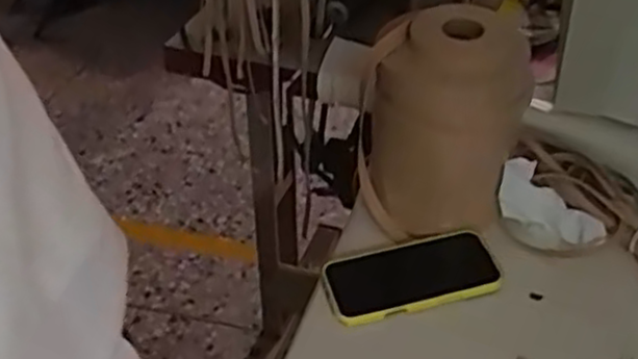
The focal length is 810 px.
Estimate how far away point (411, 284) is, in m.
0.780
